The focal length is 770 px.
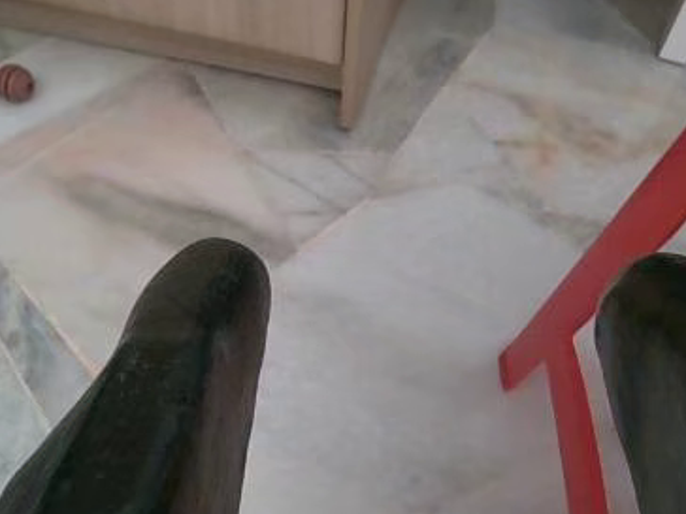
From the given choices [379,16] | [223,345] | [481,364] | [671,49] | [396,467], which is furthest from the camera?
[671,49]

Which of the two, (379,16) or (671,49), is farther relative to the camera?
(671,49)

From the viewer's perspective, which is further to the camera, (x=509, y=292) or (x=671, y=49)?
(x=671, y=49)

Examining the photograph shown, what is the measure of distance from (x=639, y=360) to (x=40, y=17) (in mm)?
951

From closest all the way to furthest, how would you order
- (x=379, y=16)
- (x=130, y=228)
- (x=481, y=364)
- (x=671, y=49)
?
(x=481, y=364), (x=130, y=228), (x=379, y=16), (x=671, y=49)

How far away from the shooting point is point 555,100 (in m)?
0.938

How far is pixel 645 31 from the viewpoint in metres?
1.034

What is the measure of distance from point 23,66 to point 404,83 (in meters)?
0.449

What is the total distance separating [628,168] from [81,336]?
617 mm

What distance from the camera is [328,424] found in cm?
67.1

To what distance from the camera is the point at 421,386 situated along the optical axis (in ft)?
2.285

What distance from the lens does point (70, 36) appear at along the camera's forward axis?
937mm

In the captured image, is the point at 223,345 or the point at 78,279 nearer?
the point at 223,345

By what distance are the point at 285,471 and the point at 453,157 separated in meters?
0.410

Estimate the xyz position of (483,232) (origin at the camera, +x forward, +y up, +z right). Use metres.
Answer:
(0.809, 0.025, 0.149)

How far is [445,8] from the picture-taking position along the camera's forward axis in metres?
1.037

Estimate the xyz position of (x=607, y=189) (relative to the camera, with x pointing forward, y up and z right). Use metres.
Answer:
(0.856, 0.076, 0.300)

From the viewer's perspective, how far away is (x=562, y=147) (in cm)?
89.1

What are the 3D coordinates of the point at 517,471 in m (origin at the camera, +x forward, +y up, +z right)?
(0.652, -0.185, 0.150)

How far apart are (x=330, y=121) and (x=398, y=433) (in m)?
0.390

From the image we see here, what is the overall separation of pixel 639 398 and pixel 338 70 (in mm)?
774

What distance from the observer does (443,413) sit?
26.85 inches

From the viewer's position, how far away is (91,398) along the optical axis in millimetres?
69
